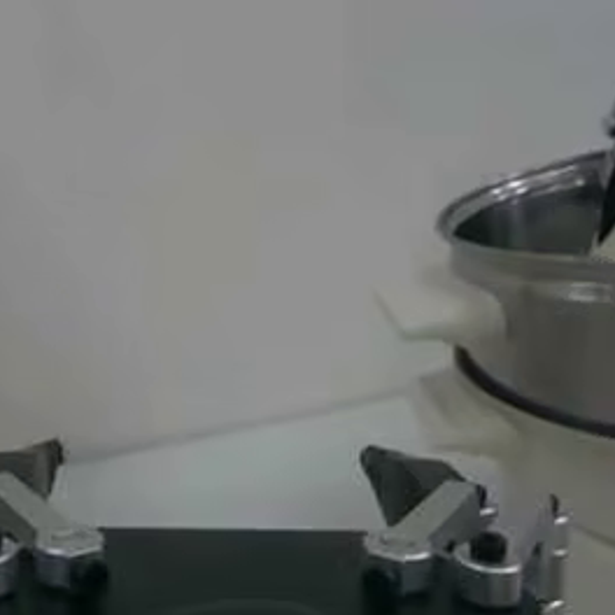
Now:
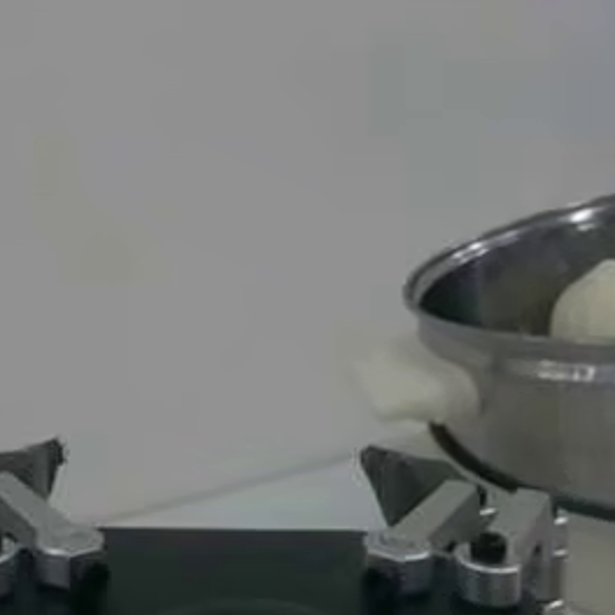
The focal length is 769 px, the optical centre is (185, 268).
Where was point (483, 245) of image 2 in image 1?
[523, 183]
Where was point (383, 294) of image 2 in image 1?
[418, 228]
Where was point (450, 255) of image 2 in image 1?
[488, 191]
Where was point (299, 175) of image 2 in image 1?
[340, 113]
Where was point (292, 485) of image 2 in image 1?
[318, 421]
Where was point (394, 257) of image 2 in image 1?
[432, 199]
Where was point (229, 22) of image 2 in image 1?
out of view
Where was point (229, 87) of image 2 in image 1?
[273, 20]
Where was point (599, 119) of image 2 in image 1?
out of view
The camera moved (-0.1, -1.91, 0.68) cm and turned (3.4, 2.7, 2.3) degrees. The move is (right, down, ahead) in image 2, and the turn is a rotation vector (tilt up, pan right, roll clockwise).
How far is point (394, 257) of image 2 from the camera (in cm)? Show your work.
Same point in image 1: (432, 199)
Lens distortion: small
With the camera's turn undone = (432, 199) rotated by (-3.4, -2.7, -2.3) degrees = (390, 236)
Parallax in y = 236 - 257 = -21 px
Pixels from centre = 236 - 268 = -32 px
Depth = (focal length × move down - pixels from centre × move ahead) / parallax = (769 × (-1.91) - (-32) × 0.68) / (-21) = (-1468.79 - (-21.76)) / (-21) = -1447.03 / (-21) = 68.9 cm
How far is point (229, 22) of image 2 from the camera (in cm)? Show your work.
Same point in image 1: out of view, so can't triangulate
Estimated depth ≈ 66.0 cm
